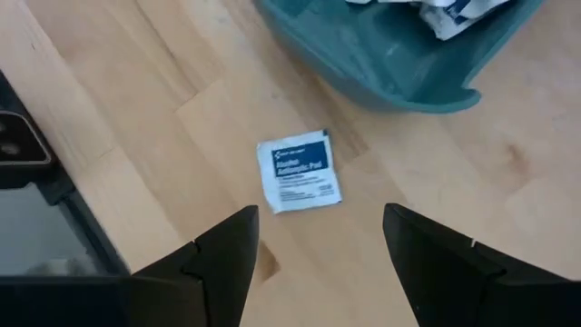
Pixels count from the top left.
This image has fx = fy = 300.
In this photo, the way the single white sachet must go, left or right, to reach the teal tray located at x=398, y=63 is right.
the on-screen vertical direction for getting the teal tray located at x=398, y=63 to the single white sachet is down
